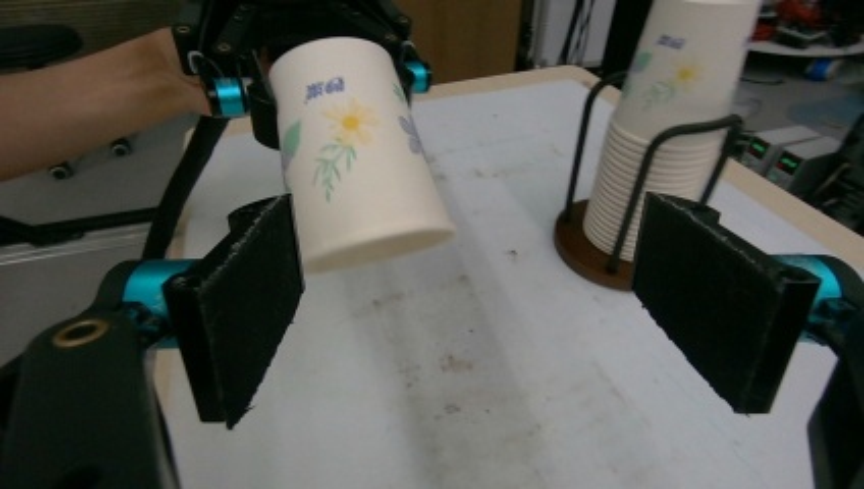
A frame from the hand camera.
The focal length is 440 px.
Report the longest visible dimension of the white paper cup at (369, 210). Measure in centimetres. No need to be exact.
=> Roughly 9 cm at its longest.
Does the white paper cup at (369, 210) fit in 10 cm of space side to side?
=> Yep
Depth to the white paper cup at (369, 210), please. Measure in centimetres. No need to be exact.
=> I'd estimate 15 cm.
